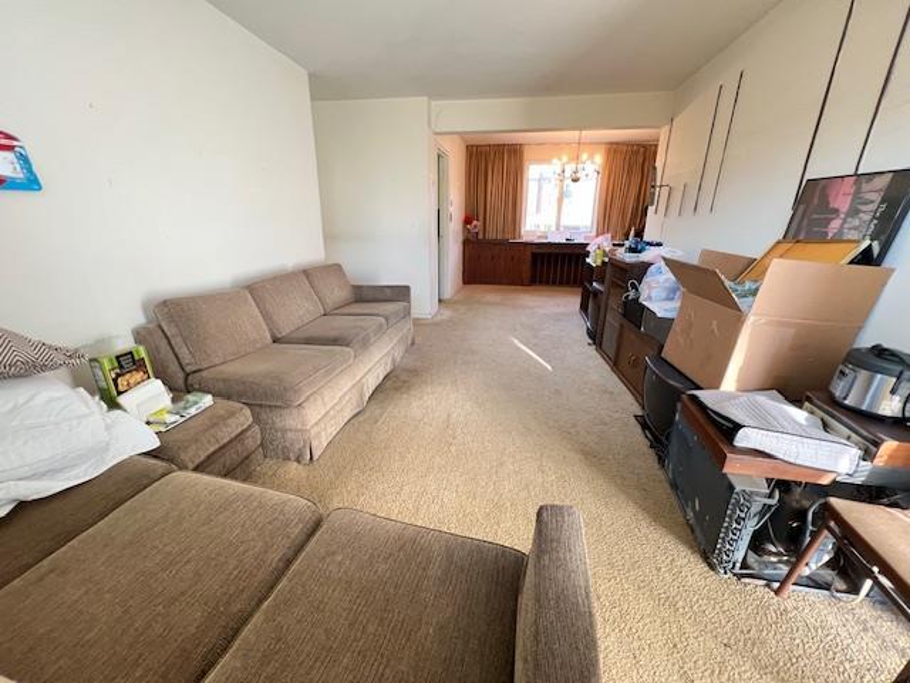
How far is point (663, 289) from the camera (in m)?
2.291
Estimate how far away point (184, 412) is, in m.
1.520
